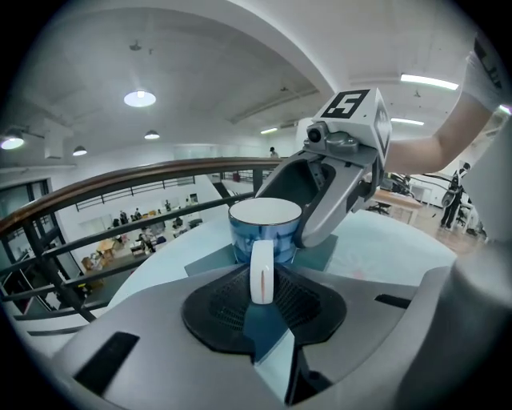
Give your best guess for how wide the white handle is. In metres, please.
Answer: The white handle is roughly 0.017 meters across.
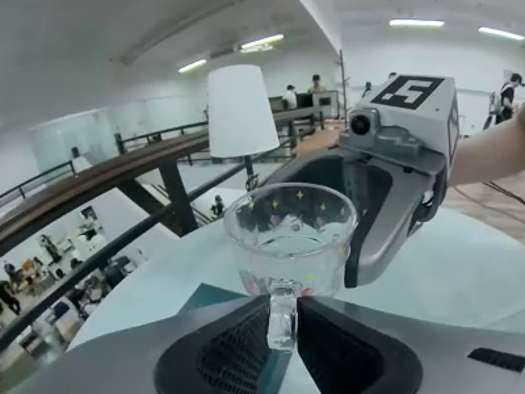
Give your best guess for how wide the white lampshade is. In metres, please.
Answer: The white lampshade is roughly 0.125 meters across.
